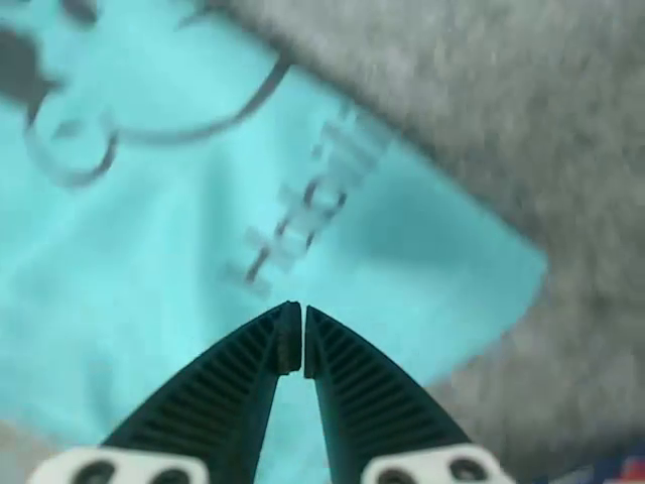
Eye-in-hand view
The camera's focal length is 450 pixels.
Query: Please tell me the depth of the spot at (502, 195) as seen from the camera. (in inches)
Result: roughly 5.7 inches
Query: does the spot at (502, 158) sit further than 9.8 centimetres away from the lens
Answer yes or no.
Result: yes
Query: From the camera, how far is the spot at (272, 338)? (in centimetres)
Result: roughly 11.3 centimetres
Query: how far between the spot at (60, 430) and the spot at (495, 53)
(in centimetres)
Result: roughly 21.1 centimetres
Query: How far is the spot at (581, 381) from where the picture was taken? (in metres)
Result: roughly 0.174 metres
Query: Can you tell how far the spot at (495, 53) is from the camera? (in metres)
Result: roughly 0.129 metres
